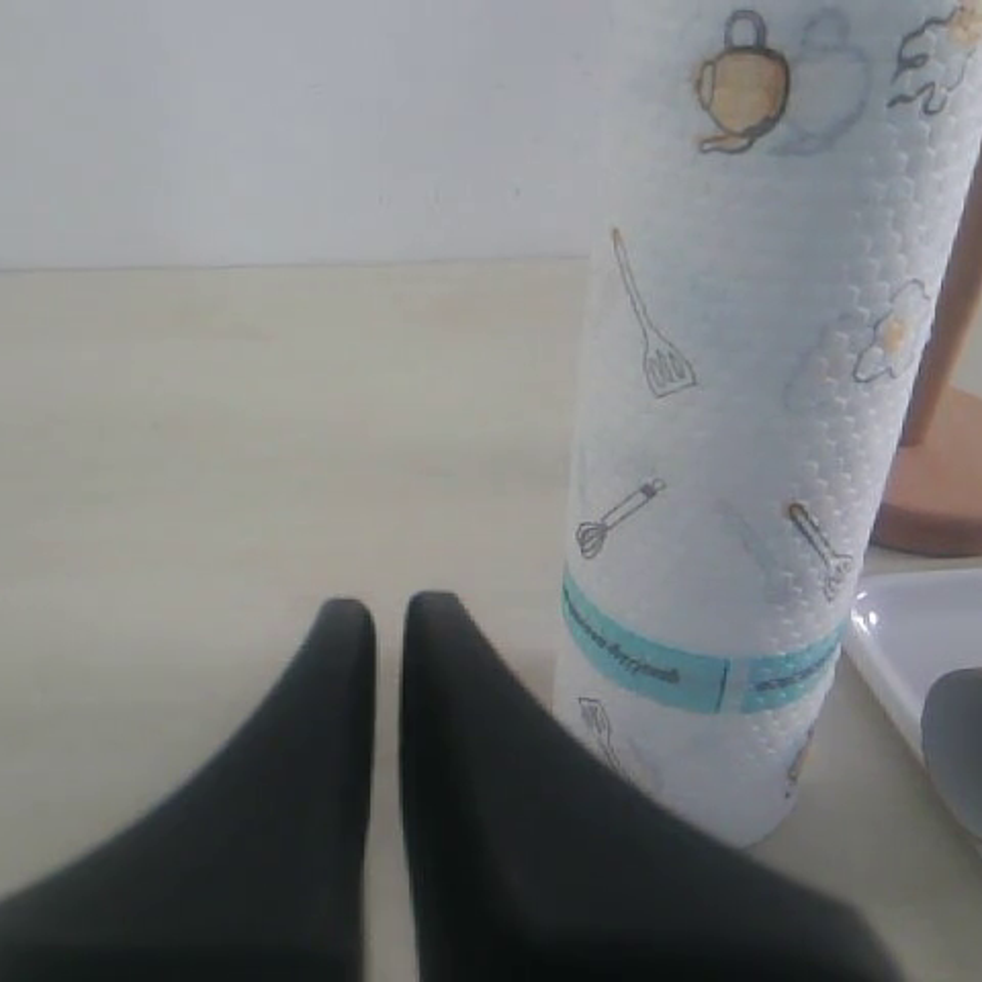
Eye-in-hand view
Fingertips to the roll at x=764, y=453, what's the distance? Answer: 138 millimeters
